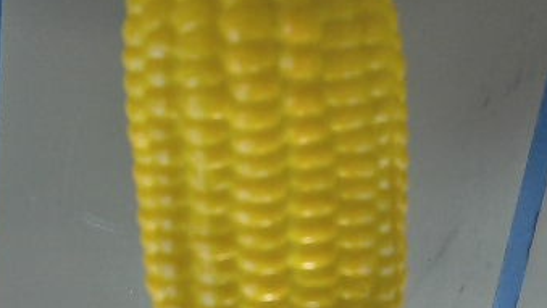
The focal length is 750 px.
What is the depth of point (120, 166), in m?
0.331
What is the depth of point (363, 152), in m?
0.128
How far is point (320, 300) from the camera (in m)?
0.130
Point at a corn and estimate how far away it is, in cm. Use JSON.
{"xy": [265, 50], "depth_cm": 12.1}
